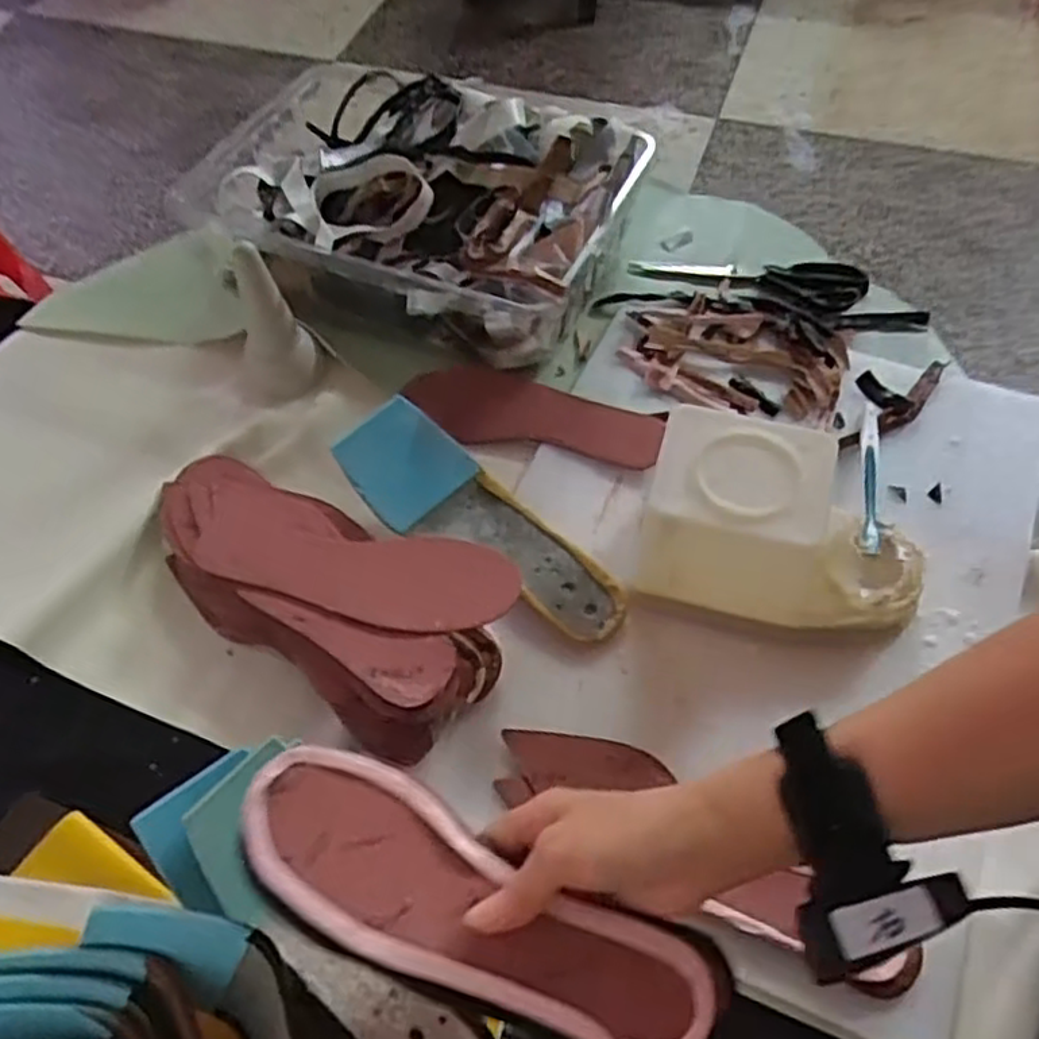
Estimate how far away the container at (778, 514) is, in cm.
58.4
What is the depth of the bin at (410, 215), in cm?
80.6
